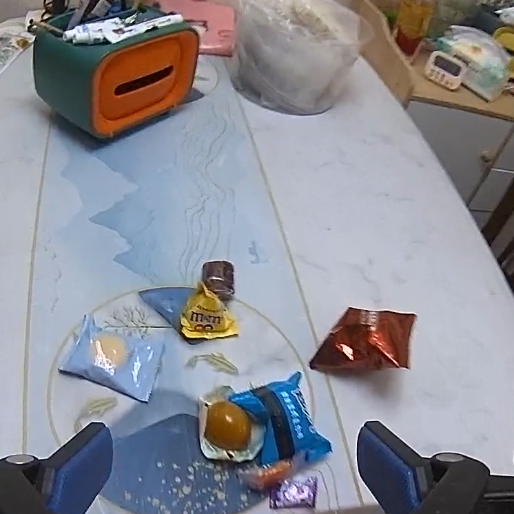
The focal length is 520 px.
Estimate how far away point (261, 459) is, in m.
0.429
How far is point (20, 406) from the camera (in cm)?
43.0
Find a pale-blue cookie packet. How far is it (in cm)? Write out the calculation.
Location: (120, 360)
Opposite edges: (75, 339), (159, 370)
Size in the image = √((159 - 75)² + (370 - 339)²) = 90 px
Actual size ≈ 8.4 cm
Depth = focal length × actual size / size in the image = 520 × 8.4 / 90 = 48.5 cm
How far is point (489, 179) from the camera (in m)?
1.069
